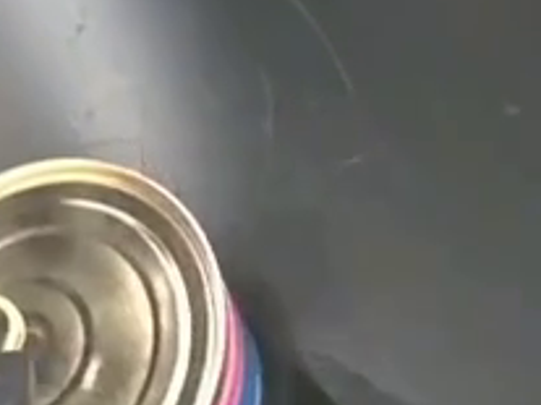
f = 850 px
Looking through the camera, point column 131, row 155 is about 9.5 in away.
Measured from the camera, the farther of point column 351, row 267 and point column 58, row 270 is point column 351, row 267.
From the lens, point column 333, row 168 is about 8.8 in away.
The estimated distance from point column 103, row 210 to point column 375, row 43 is 4.0 in.
